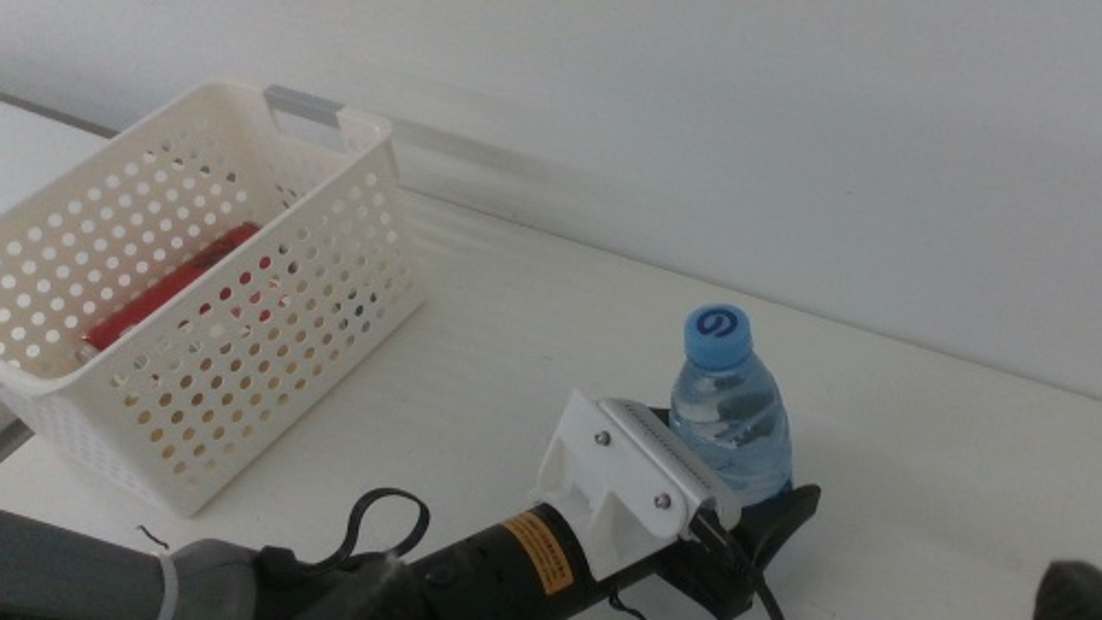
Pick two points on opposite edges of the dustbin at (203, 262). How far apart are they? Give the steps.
Actual span ≈ 26.8 cm
Endpoints: (28, 425), (364, 114)
Span in pixels = √((364 − 28)² + (425 − 114)²) = 458 px
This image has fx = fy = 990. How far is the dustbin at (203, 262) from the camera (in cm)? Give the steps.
Distance = focal length × actual span ÷ span in pixels = 990 × 26.8 ÷ 458 = 57.9 cm
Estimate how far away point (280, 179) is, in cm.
75.0
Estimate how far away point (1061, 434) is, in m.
0.626
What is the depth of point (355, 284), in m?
0.669
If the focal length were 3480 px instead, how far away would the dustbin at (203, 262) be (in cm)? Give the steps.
Distance = focal length × actual span ÷ span in pixels = 3480 × 26.8 ÷ 458 = 203.6 cm
